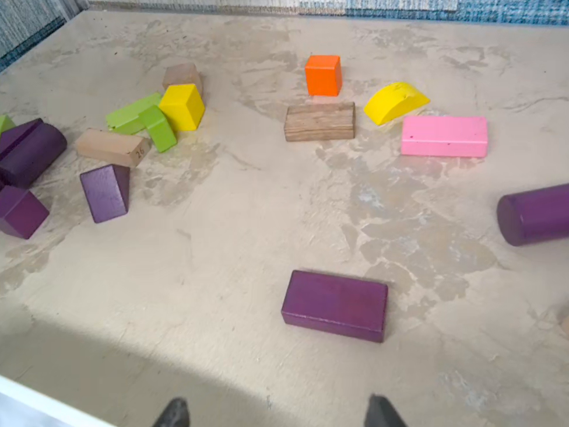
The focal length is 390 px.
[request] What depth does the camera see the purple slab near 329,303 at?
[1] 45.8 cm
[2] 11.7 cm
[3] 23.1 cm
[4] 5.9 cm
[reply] [3] 23.1 cm
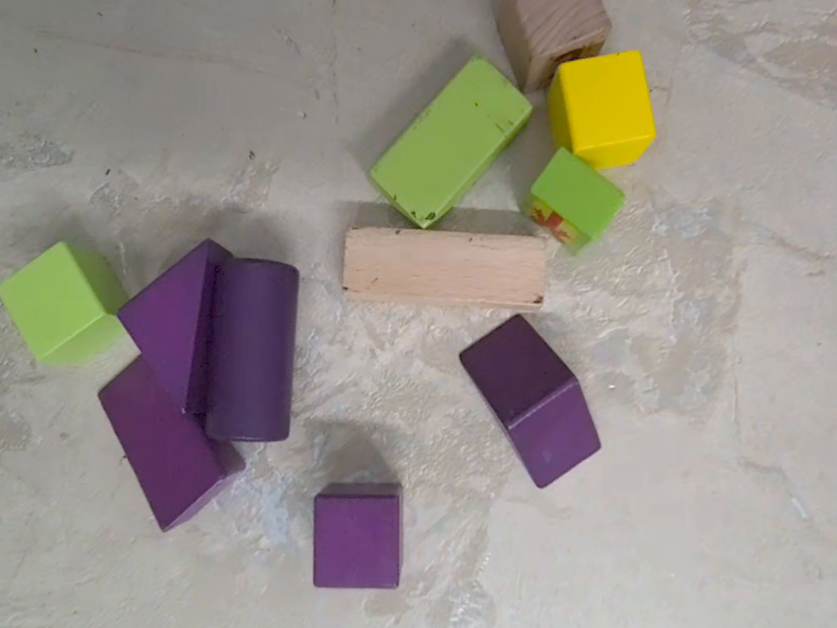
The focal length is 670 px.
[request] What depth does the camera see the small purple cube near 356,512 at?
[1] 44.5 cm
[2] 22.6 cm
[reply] [2] 22.6 cm
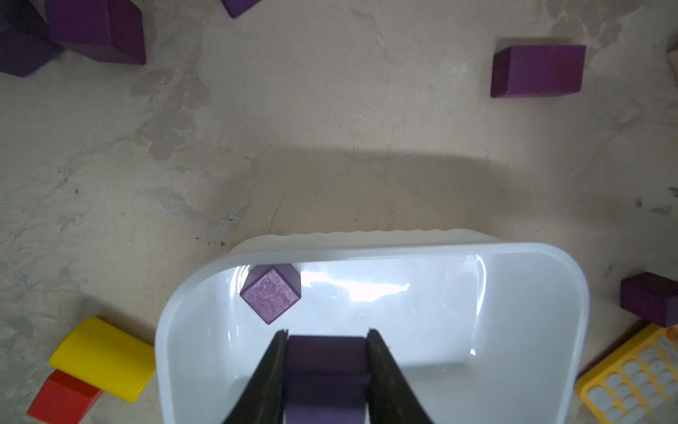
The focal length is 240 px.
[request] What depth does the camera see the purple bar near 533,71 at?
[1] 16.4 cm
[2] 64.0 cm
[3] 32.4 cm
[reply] [1] 16.4 cm
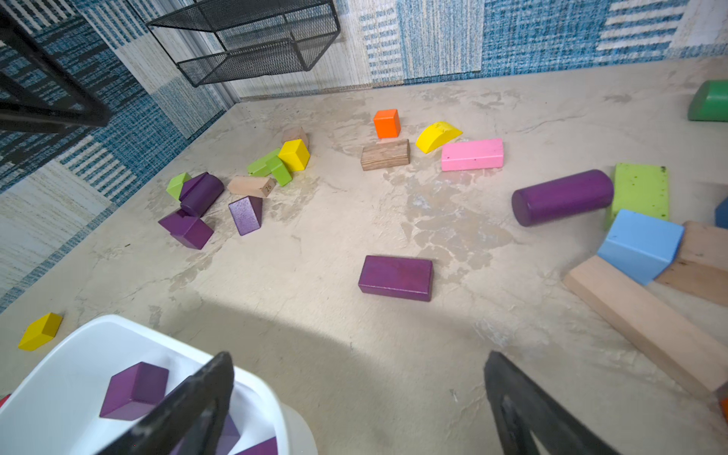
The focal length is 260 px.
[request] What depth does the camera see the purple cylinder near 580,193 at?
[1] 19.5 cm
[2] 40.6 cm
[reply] [1] 19.5 cm
